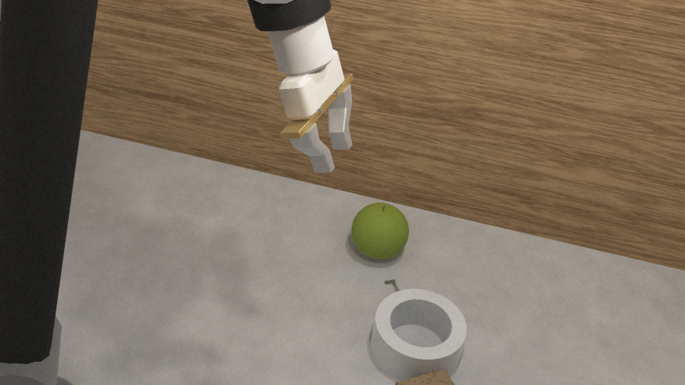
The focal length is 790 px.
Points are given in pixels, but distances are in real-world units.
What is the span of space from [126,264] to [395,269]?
0.365 metres

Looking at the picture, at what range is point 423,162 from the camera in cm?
127.1

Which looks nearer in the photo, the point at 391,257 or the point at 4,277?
the point at 4,277

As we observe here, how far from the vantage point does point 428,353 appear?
924mm

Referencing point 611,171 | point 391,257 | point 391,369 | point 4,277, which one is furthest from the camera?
point 611,171

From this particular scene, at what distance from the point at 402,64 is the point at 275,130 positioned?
0.256 meters

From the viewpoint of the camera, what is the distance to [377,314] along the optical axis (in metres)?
0.964

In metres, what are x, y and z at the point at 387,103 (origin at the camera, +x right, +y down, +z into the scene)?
(0.070, -0.138, 1.219)

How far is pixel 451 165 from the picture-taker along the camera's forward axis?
126.0cm

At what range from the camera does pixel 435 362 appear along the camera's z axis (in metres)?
0.924

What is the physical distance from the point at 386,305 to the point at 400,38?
40.3 centimetres

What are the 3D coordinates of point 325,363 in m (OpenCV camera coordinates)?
(-0.020, 0.208, 0.959)

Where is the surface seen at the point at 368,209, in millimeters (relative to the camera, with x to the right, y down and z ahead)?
(36, 23, 1081)

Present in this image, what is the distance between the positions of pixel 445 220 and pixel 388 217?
149 millimetres

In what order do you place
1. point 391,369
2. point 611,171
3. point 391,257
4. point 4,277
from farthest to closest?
1. point 611,171
2. point 391,257
3. point 391,369
4. point 4,277

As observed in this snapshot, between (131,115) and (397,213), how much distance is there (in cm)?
54.8

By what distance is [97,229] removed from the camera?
1.102 metres

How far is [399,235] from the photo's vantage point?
3.500 ft

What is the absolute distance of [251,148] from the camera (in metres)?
1.341

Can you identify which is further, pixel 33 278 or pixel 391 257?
pixel 391 257

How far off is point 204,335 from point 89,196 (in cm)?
31.7

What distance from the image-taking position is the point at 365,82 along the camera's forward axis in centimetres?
120.6

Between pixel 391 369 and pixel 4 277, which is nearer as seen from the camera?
pixel 4 277
